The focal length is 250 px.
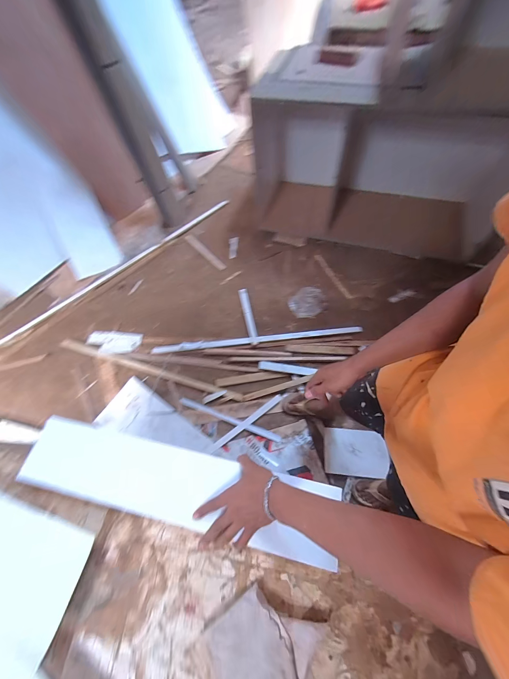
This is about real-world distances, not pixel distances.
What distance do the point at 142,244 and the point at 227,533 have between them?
6.876ft

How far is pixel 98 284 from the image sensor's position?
180.4 centimetres

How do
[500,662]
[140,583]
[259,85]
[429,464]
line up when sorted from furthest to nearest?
[259,85], [140,583], [429,464], [500,662]

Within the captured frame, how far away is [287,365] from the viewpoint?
140.6 centimetres

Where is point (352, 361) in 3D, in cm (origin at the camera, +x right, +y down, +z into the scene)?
(20.4, 4.5, 52.5)

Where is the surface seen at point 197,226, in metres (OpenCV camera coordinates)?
(-0.447, -0.877, 1.958)

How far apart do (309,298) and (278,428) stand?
81.5cm

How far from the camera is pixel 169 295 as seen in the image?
1725mm

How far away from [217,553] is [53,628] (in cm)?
28.5

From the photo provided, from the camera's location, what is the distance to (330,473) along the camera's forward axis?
1.16 metres

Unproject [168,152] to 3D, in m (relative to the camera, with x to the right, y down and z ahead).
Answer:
(-0.701, -1.533, 2.063)

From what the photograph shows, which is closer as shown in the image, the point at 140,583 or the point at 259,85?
the point at 140,583

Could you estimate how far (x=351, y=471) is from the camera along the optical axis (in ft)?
3.80

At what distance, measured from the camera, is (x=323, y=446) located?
122.1cm

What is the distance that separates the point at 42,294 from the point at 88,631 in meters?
2.06

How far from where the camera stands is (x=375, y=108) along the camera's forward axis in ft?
4.22

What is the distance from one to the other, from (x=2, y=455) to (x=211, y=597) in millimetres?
546

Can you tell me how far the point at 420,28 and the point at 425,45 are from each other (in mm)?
488

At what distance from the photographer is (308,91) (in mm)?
1239

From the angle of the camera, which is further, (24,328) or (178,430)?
(24,328)

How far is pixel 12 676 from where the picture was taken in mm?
427

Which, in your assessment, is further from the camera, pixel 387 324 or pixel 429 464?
pixel 387 324

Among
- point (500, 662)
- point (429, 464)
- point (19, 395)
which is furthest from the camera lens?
point (19, 395)
